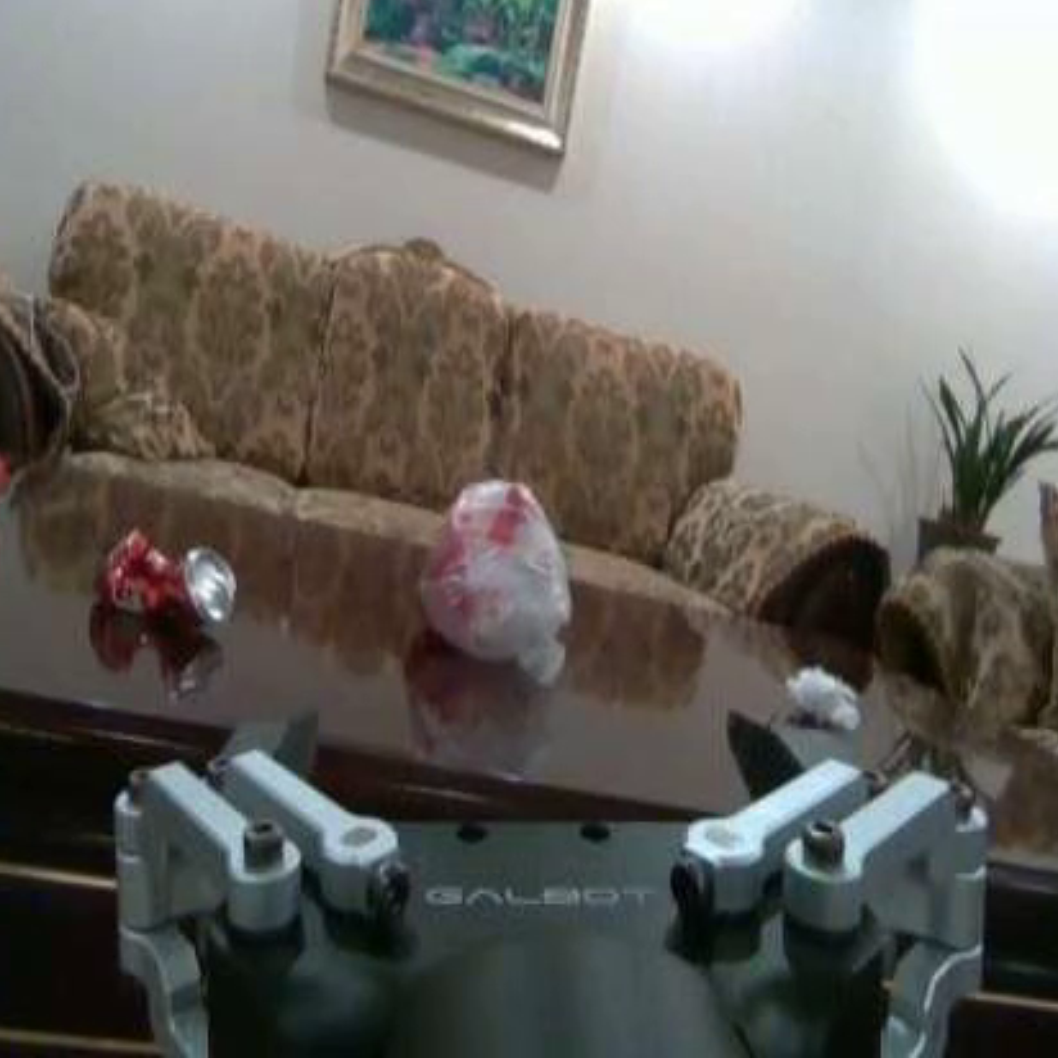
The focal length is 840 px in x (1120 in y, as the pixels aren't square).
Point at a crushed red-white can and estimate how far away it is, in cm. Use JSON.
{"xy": [139, 581], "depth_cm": 76.9}
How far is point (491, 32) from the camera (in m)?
2.816
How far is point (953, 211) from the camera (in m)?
3.162
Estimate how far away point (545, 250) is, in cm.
289.8
